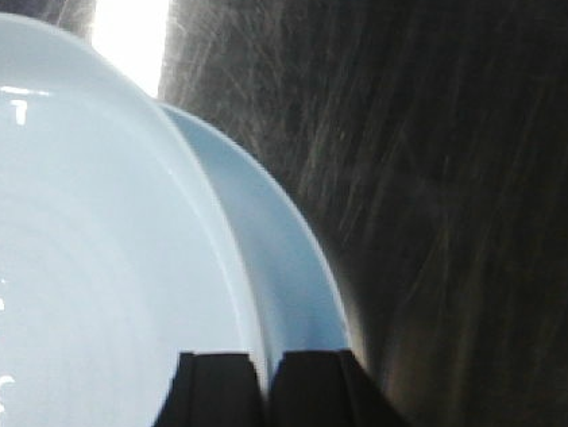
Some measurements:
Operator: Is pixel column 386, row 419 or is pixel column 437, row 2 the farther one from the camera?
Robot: Pixel column 437, row 2.
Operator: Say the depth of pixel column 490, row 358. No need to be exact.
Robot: About 18 centimeters.
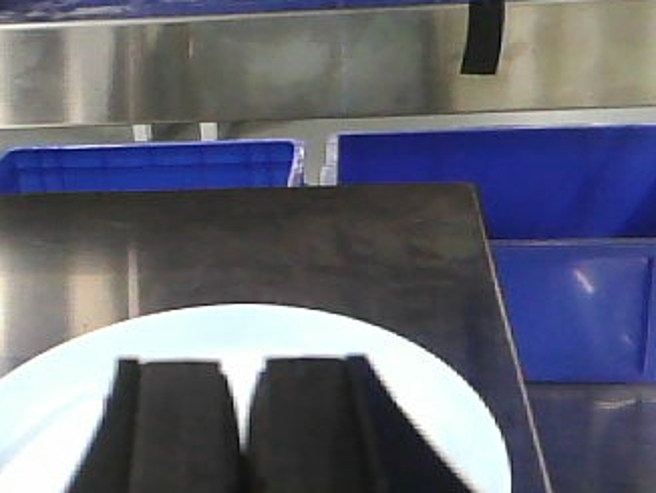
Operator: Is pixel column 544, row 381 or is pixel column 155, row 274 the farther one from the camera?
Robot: Pixel column 544, row 381.
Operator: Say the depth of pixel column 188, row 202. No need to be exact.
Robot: About 54 centimeters.
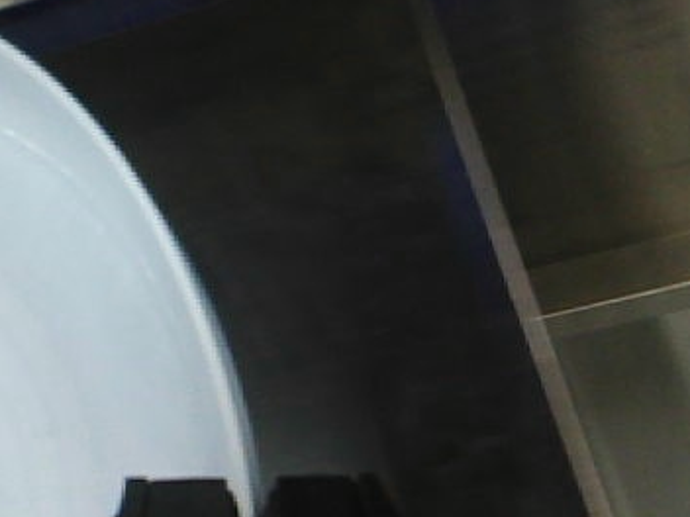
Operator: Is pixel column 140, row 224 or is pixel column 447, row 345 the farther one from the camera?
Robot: Pixel column 447, row 345.
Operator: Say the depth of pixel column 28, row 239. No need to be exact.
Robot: About 15 centimeters.
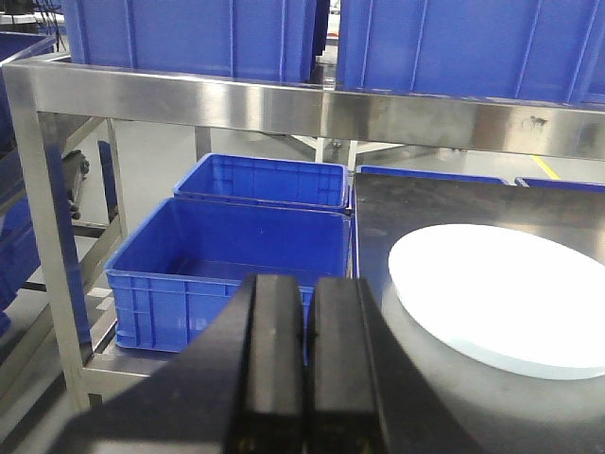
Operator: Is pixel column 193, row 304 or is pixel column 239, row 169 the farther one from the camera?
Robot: Pixel column 239, row 169.
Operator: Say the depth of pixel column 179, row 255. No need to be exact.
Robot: About 116 centimeters.
